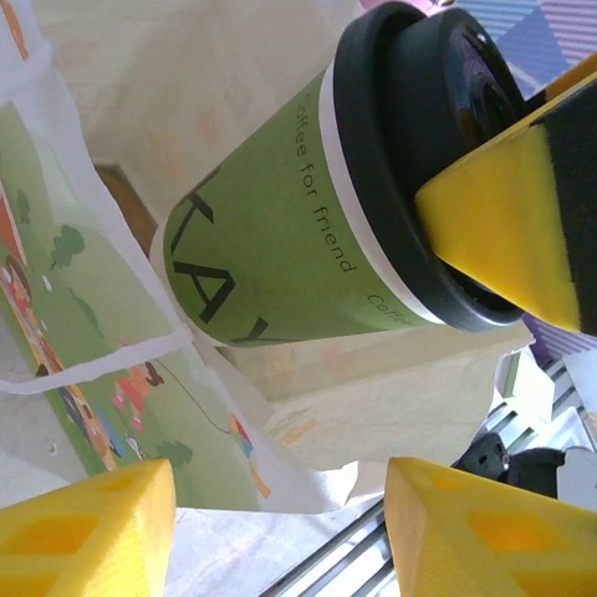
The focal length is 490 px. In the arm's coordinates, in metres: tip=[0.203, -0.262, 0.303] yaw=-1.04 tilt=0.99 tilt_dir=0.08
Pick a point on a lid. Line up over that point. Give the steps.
Lid: at (444, 75)
Spot straight below the gripper: (35, 498)
Error right in the picture ~ 0.015 m
Error up in the picture ~ 0.076 m
Picture right, in the arm's axes = (cos(yaw), sin(yaw)) = (cos(-1.04), sin(-1.04)) = (0.506, -0.862)
Picture up, in the arm's axes = (-sin(yaw), cos(yaw)) = (0.862, 0.506)
Move = error right * picture right + error up * picture up = 0.015 * (0.506, -0.862) + 0.076 * (0.862, 0.506) = (0.073, 0.026) m
Target = tip + move = (0.203, -0.262) + (0.073, 0.026) = (0.276, -0.236) m
Distance to move = sqrt(0.073**2 + 0.026**2) = 0.077 m
Lined up before the move (within 0.02 m)? 0.077 >= 0.02, so no
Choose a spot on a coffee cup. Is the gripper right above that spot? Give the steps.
Coffee cup: at (270, 249)
Spot straight below the gripper: (35, 498)
Error right in the picture ~ 0.007 m
Error up in the picture ~ 0.059 m
Picture right, in the arm's axes = (cos(yaw), sin(yaw)) = (cos(-1.04), sin(-1.04)) = (0.506, -0.862)
Picture up, in the arm's axes = (-sin(yaw), cos(yaw)) = (0.862, 0.506)
Move = error right * picture right + error up * picture up = 0.007 * (0.506, -0.862) + 0.059 * (0.862, 0.506) = (0.054, 0.024) m
Target = tip + move = (0.203, -0.262) + (0.054, 0.024) = (0.257, -0.238) m
Distance to move = sqrt(0.054**2 + 0.024**2) = 0.059 m
Lined up (within 0.02 m)? 0.059 >= 0.02, so no
